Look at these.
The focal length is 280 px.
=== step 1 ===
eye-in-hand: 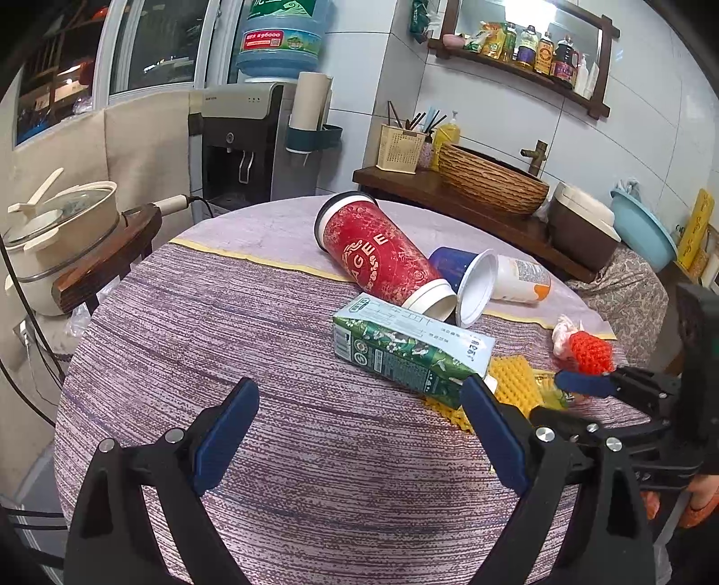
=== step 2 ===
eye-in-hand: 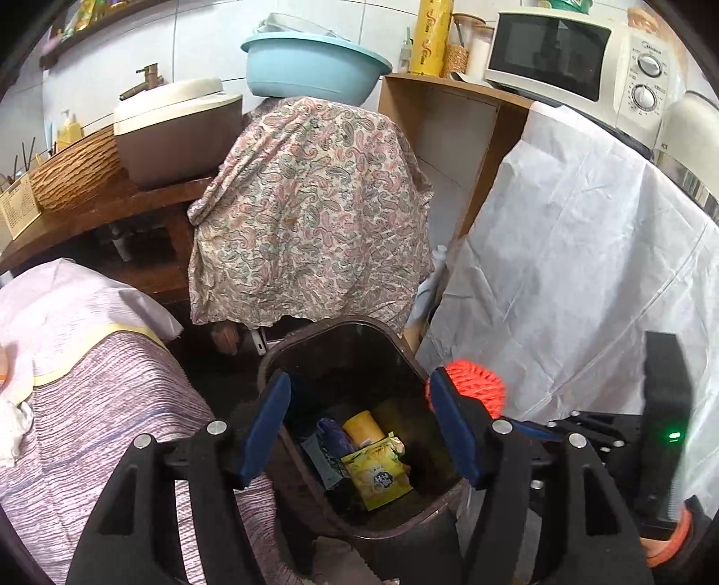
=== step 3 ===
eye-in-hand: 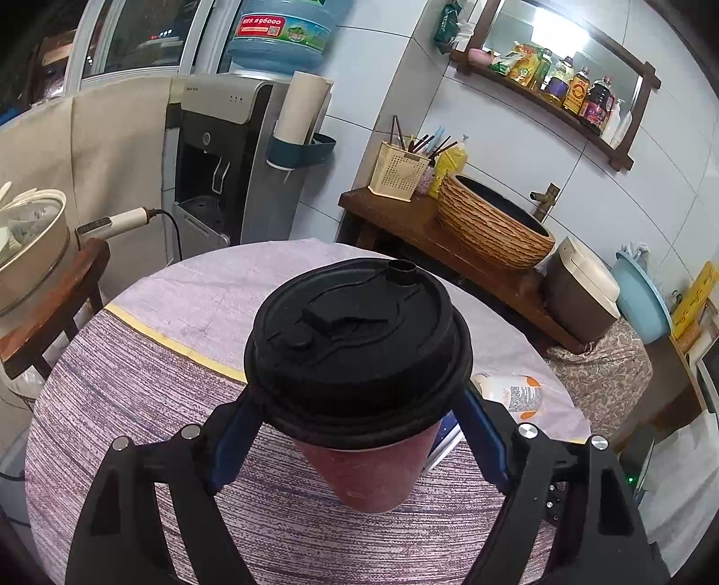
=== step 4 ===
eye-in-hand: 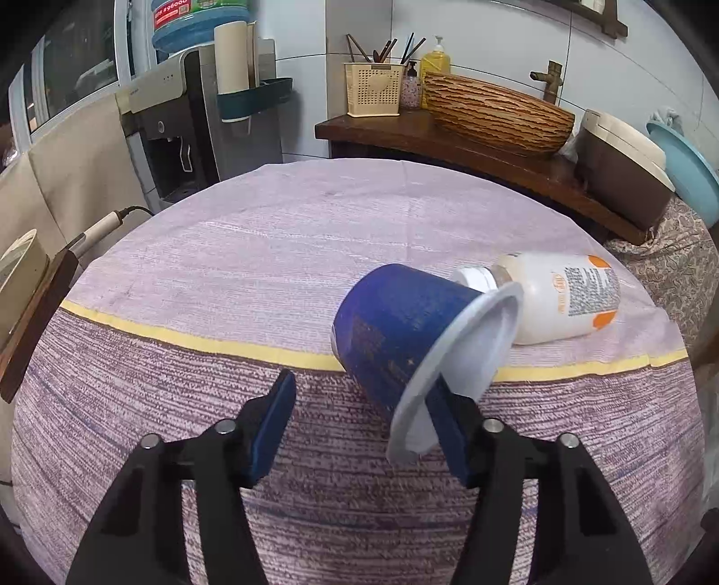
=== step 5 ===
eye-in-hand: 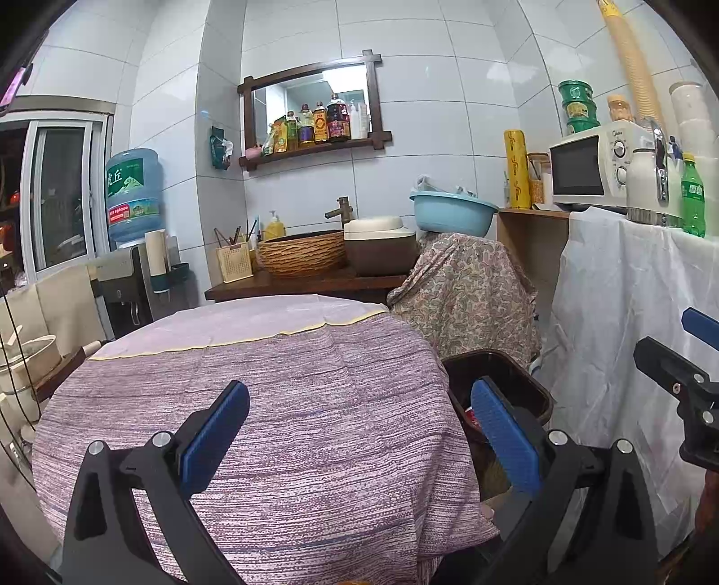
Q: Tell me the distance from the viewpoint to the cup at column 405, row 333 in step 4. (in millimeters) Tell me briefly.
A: 91 millimeters from the camera.
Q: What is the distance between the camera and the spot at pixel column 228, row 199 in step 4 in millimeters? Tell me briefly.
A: That's 276 millimeters.
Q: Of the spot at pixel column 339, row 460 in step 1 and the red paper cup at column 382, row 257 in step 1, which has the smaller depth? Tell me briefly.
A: The spot at pixel column 339, row 460 in step 1 is nearer the lens.
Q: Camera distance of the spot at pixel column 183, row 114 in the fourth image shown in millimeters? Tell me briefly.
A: The depth is 388 millimeters.
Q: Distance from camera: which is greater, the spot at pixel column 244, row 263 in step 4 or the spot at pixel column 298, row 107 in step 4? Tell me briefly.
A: the spot at pixel column 298, row 107 in step 4
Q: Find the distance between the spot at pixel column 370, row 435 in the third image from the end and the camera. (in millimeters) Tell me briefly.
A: Maybe 76 millimeters.
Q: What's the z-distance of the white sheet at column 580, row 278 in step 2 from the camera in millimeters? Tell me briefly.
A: Its depth is about 278 millimeters.
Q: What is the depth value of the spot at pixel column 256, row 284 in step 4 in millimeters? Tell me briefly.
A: I'd estimate 194 millimeters.
